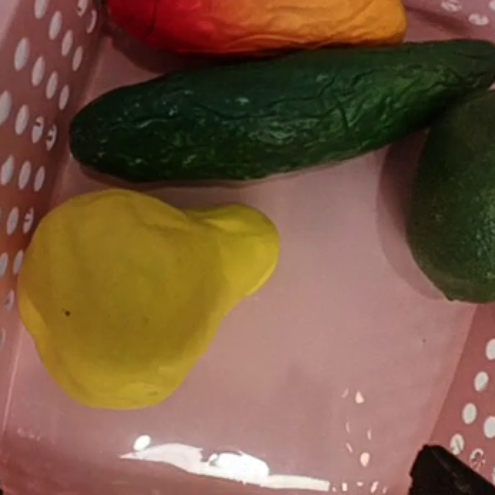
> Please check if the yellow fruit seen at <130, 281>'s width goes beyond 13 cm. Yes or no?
No
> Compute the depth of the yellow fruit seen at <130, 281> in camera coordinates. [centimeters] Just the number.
12.2
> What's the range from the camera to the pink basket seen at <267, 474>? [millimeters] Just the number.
193
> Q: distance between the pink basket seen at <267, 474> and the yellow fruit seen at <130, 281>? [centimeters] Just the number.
12.5
